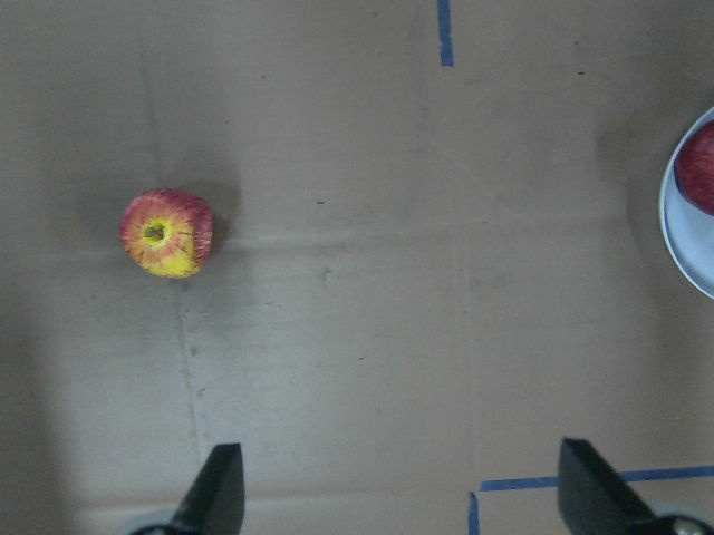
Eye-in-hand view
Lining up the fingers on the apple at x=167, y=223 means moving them six inches left and three inches up.
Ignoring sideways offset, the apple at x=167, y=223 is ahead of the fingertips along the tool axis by nine inches.
